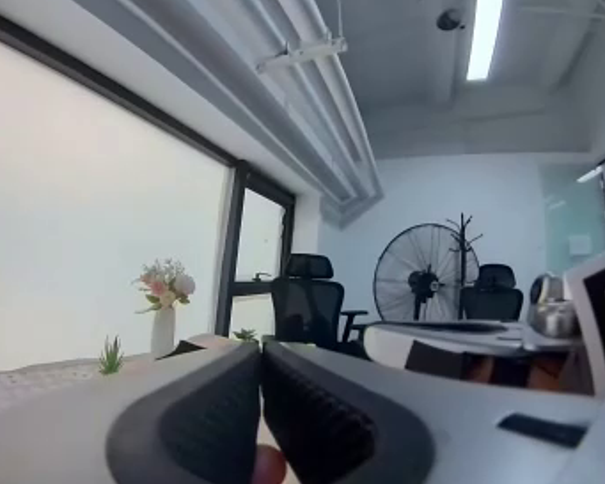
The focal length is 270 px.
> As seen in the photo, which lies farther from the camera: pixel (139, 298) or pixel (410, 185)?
pixel (410, 185)
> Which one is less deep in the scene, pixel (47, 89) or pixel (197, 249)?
pixel (47, 89)
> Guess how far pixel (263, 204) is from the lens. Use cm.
224 cm
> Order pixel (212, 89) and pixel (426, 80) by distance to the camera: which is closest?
pixel (212, 89)
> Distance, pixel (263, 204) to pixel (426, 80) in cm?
259 cm
